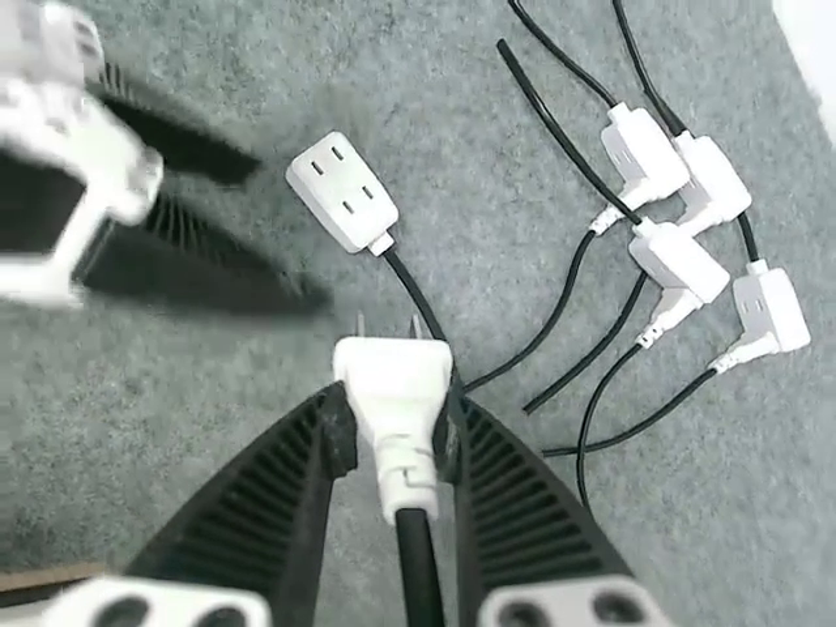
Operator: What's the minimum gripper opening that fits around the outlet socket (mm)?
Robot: 33 millimeters
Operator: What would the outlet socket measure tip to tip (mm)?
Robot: 49 millimeters
